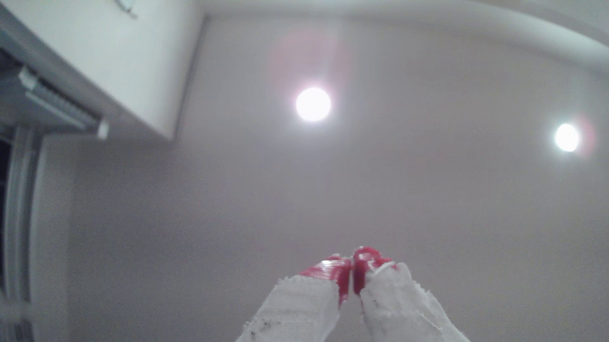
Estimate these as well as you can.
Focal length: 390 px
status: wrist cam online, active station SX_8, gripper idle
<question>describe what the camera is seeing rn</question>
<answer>The camera is pointed up at a plain greyish ceiling with two bright round lights, and the white gripper fingers with shiny red tips are at the bottom edge.</answer>
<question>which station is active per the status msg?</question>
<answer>SX_8</answer>
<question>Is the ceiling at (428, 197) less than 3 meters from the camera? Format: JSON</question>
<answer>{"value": true}</answer>
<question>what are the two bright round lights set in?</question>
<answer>the ceiling</answer>
